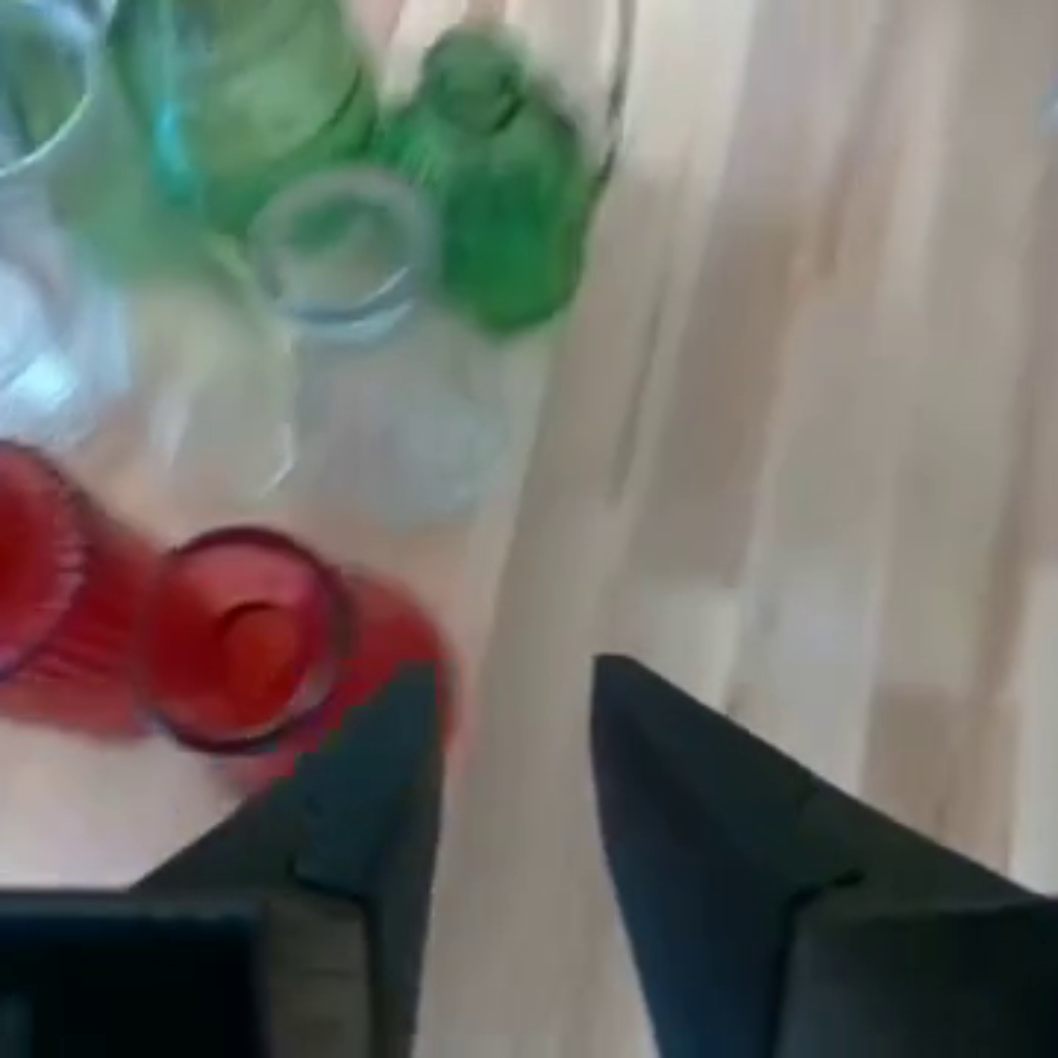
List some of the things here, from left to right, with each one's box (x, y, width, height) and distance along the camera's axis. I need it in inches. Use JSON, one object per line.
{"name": "green glass bottle", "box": [109, 0, 270, 235], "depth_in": 10.0}
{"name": "red glass bottle", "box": [132, 526, 321, 265], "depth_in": 7.4}
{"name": "green glass bottle", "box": [379, 26, 221, 309], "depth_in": 10.5}

